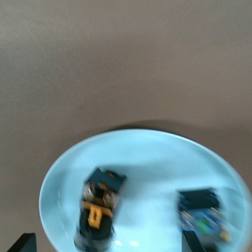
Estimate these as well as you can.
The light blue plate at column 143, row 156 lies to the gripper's right.
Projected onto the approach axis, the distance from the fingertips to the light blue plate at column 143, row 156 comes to 4.3 cm.
